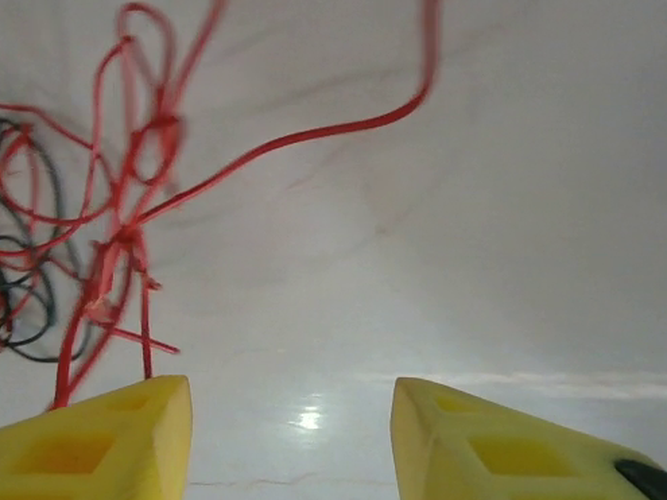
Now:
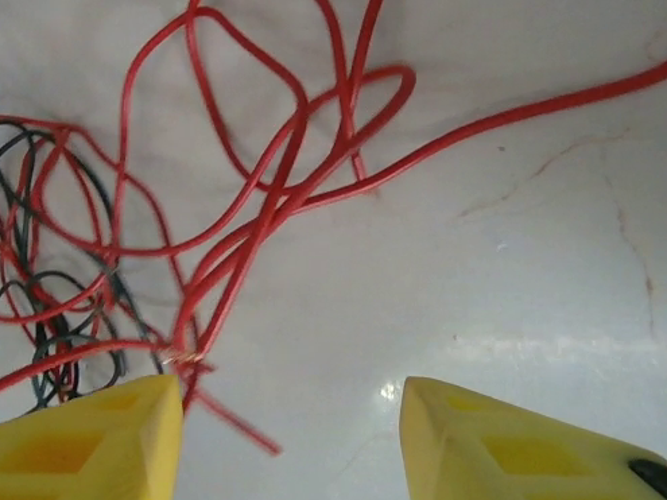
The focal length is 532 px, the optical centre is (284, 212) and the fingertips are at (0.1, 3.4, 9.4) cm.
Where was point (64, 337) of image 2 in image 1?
[0, 288]
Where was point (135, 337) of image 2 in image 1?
[69, 292]
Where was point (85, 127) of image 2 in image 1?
[47, 119]
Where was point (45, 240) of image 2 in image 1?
out of view
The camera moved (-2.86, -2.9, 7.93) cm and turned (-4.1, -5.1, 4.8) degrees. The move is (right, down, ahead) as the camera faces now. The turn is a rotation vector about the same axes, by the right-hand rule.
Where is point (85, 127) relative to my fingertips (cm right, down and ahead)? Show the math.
Match in image 1: (47, 119)
Lens distortion: small
Corrected for the turn = (47, 119) rotated by (4.1, 5.1, -4.8) degrees = (91, 101)
Shift in y = 101 - 127 = -26 px
Pixels from centre = 101 - 212 = -111 px
Depth = (focal length * move down - pixels from centre * move ahead) / shift = (532 * (-2.9) - (-111) * 7.93) / (-26) = (-1542.8 - (-880.23)) / (-26) = -662.57 / (-26) = 25.5 cm
Right of the camera = (x - centre x) * depth / focal length = (85 - 284) * 25.5 / 532 = -9.5 cm
Down from the camera = (y - centre y) * depth / focal length = (127 - 212) * 25.5 / 532 = -4.1 cm
Offset = (right, down, depth) - fingertips = (-9.5, -4.1, 25.5) - (0.1, 3.4, 9.4) = (-9.6, -7.5, 16.1) cm
Between the fingers? no
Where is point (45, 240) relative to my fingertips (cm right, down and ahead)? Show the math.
Match in image 1: out of view, so can't triangulate
Depth by eye ~ 30.6 cm
Right of the camera ~ -13.9 cm
Down from the camera ~ 1.6 cm
Offset = (right, down, depth) - fingertips = (-13.9, 1.6, 30.6) - (0.1, 3.4, 9.4) = (-14.0, -1.8, 21.2) cm
Between the fingers? no
